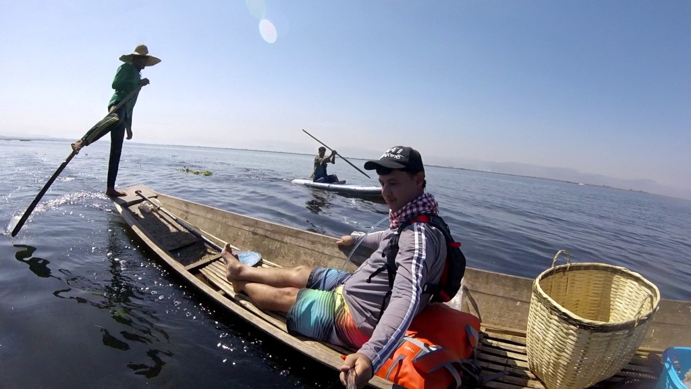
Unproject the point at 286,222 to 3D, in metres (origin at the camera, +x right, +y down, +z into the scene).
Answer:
(-2.08, 0.98, 10.65)

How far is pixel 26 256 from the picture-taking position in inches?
222

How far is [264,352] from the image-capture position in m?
3.63

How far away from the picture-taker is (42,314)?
4031 millimetres

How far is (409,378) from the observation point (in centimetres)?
231

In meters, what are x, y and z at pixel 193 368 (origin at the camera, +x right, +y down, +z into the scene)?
(-1.67, 1.91, 3.32)

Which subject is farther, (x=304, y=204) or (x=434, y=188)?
(x=434, y=188)

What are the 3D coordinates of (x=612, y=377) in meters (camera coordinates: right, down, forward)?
(2.49, 1.71, 2.83)

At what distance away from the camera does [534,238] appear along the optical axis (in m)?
12.5

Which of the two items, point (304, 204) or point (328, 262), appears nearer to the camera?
point (328, 262)

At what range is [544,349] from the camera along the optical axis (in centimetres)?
259

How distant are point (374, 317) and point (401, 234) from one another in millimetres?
771

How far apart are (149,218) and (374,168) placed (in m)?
6.43

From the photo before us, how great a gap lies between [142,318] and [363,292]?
333 cm

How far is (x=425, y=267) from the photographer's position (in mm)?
2230

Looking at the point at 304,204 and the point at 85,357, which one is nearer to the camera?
the point at 85,357

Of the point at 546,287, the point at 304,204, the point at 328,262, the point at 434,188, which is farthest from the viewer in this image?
the point at 434,188

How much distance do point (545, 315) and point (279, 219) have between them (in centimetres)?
943

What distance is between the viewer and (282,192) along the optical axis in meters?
17.0

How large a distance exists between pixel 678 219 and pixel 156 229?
44.1 m

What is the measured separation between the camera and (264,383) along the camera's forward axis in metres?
3.19

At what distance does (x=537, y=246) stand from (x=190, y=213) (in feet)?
38.3

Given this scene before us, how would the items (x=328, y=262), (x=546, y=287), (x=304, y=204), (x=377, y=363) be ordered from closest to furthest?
(x=377, y=363)
(x=546, y=287)
(x=328, y=262)
(x=304, y=204)
